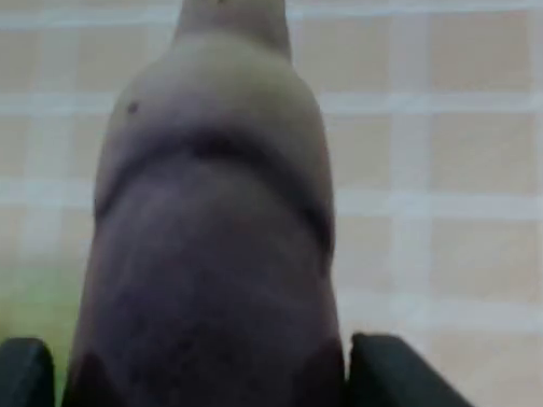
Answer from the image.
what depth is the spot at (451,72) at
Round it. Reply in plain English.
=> Relative to the camera, the spot at (451,72) sits at a depth of 33 cm.
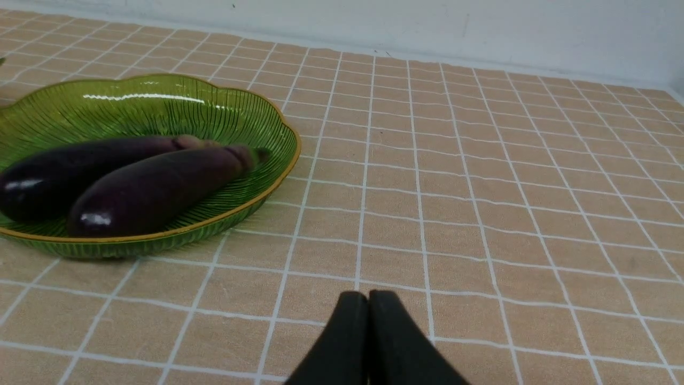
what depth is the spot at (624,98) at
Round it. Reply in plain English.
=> Relative to the camera, the spot at (624,98) sits at a depth of 64 cm.
